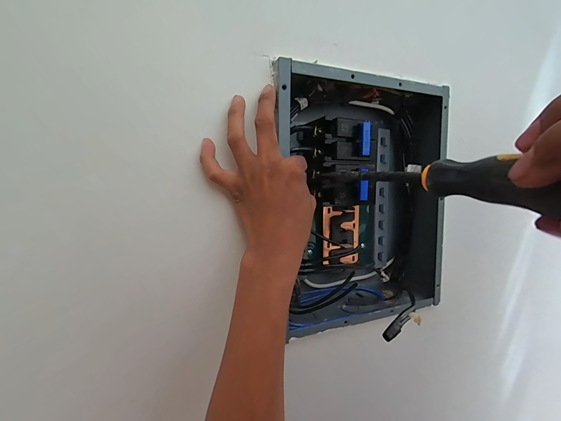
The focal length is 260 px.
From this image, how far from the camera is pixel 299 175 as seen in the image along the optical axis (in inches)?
9.14

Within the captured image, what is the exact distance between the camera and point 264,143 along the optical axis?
0.240 m

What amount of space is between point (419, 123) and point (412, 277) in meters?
0.240

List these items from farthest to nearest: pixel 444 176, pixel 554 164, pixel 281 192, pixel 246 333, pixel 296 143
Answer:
1. pixel 296 143
2. pixel 281 192
3. pixel 246 333
4. pixel 444 176
5. pixel 554 164

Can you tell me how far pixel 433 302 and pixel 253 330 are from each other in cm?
30.0

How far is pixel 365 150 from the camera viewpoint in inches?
11.48

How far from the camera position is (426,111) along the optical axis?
0.363 m

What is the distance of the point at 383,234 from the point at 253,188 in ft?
0.839

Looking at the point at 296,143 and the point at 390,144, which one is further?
the point at 390,144

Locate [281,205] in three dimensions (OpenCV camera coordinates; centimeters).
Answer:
(0.1, -0.5, 23.1)

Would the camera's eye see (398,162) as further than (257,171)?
Yes

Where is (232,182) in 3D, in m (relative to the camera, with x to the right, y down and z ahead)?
(-0.045, -0.026, 0.249)

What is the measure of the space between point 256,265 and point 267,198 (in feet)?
0.192

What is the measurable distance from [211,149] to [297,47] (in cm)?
48.9

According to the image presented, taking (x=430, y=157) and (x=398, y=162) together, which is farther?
(x=398, y=162)

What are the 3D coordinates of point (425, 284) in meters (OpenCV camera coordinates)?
(0.236, 0.121, 0.431)

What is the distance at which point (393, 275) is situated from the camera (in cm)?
42.5

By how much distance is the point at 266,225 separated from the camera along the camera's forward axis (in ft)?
0.767

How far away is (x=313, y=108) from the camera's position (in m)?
0.342

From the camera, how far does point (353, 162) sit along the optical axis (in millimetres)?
300

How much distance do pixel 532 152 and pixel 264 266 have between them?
17.7cm

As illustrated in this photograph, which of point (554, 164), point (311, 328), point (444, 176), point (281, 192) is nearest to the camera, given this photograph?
point (554, 164)

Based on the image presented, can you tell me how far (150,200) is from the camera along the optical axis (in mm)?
266
